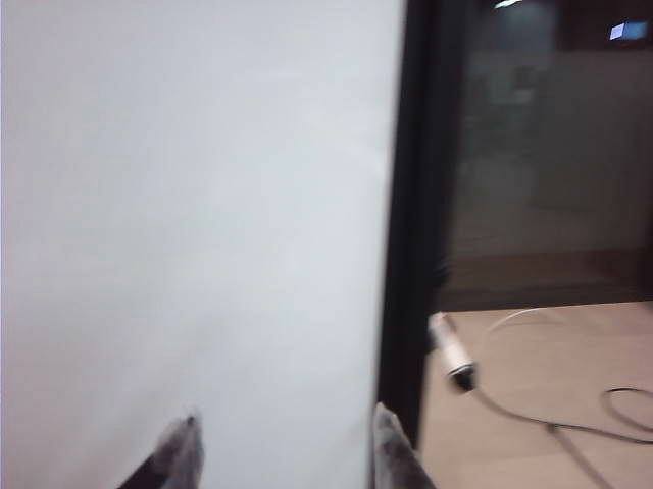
<question>Checking: how far is pixel 305,276 from my camera right now?</question>
<answer>0.33 metres</answer>
<question>Tell me how far it is between pixel 52,465 and pixel 457,225.</question>
<answer>2.08 metres</answer>
<question>what is distance of pixel 548,116 to the camera</question>
<answer>2.14 metres</answer>
<question>From where this photo was taken, how far away is pixel 633,78?</question>
<answer>2.14 metres</answer>
